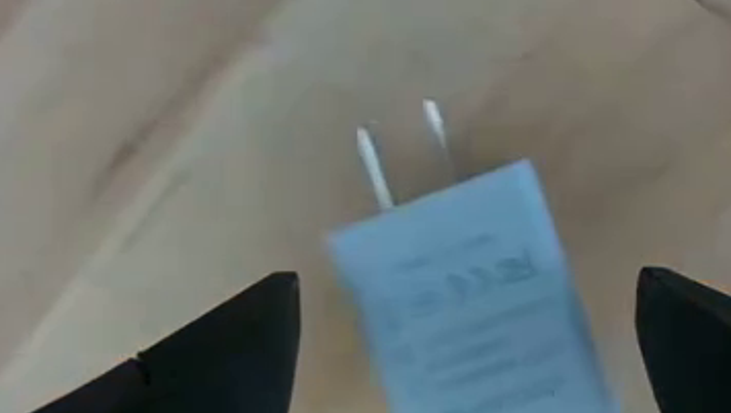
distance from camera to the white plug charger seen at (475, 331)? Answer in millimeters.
Somewhere near 110 millimeters.

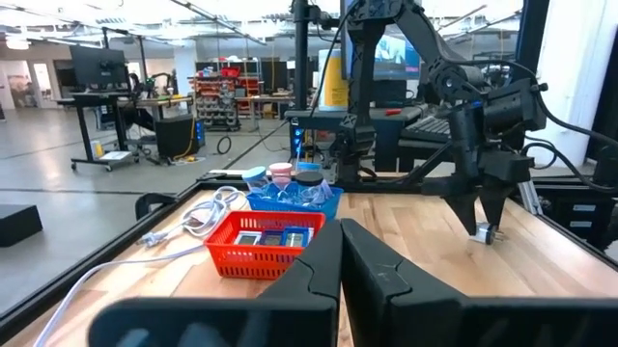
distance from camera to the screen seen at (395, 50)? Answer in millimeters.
Somewhere near 1255 millimeters.

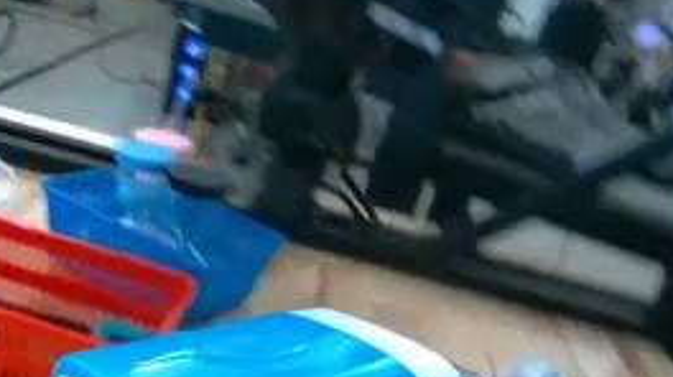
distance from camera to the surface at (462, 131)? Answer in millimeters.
Somewhere near 1075 millimeters.

